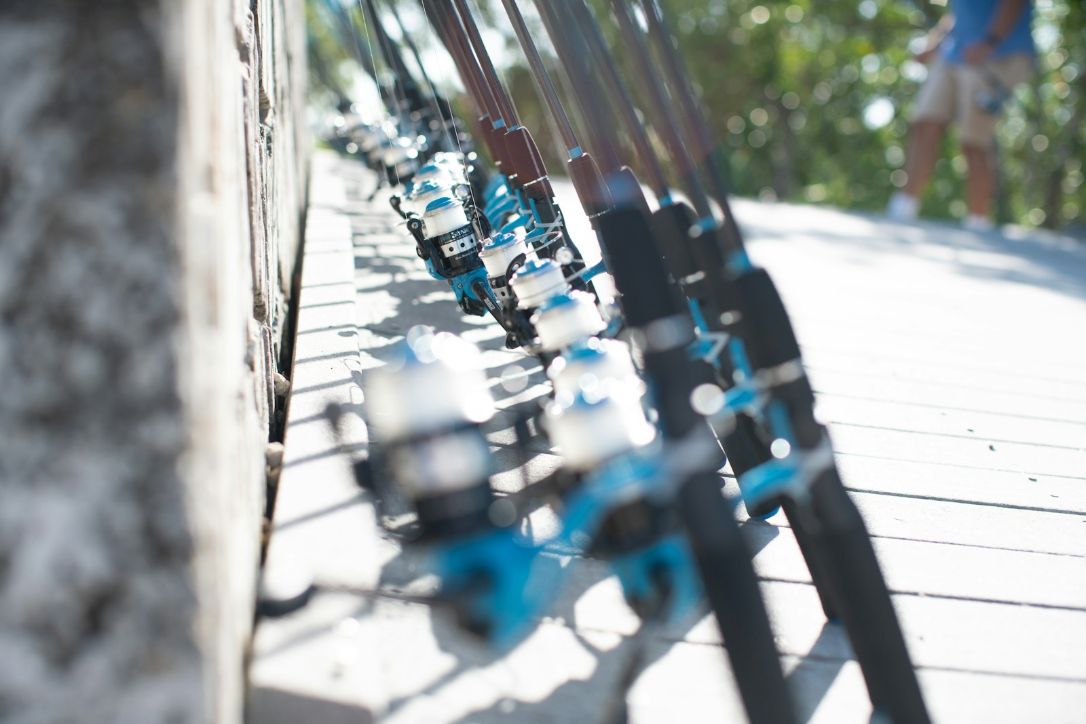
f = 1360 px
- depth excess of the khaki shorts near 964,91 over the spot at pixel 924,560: 130.3 inches
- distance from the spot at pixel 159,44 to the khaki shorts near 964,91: 173.4 inches
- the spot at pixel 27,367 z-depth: 42.2 inches
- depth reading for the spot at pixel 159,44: 41.9 inches
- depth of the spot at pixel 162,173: 42.0 inches
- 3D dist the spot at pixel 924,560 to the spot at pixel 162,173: 41.7 inches
